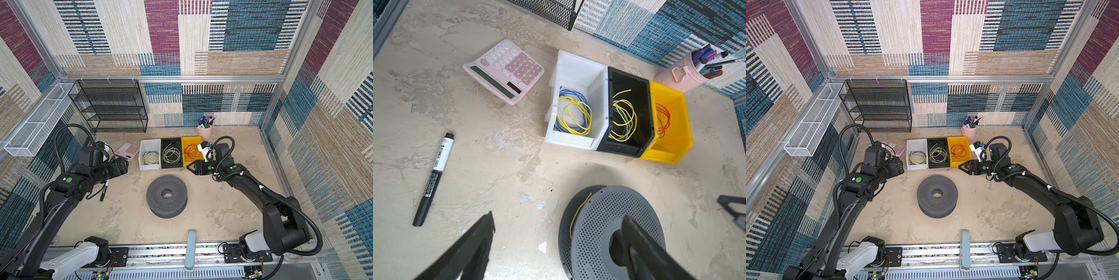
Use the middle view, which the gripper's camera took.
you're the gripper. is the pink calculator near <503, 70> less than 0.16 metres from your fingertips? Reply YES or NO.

NO.

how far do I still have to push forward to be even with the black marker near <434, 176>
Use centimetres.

Approximately 15 centimetres.

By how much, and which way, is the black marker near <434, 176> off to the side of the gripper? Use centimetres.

21 centimetres to the left.

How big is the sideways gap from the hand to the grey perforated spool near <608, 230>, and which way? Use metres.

0.09 metres to the right.

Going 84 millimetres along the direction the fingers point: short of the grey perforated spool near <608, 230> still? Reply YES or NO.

YES.

